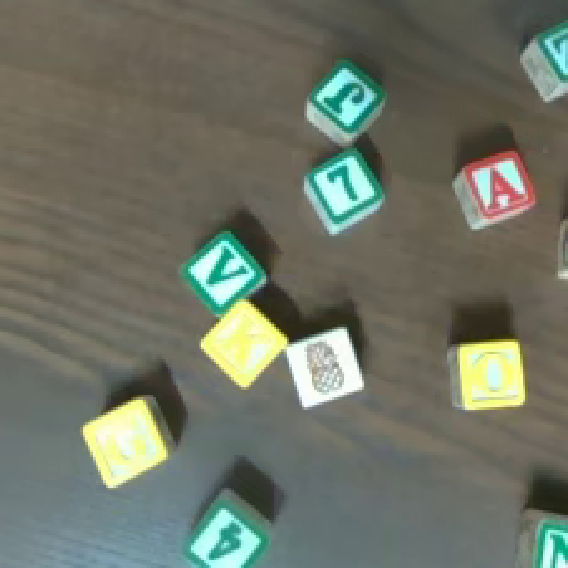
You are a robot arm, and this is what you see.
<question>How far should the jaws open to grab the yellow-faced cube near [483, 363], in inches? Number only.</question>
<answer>1.3</answer>
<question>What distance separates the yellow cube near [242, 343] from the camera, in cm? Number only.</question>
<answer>38.2</answer>
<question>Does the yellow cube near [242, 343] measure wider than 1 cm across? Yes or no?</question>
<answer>Yes</answer>
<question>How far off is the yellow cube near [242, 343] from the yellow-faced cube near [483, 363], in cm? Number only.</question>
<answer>11.4</answer>
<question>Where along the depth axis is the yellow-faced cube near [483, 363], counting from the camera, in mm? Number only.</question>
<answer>388</answer>
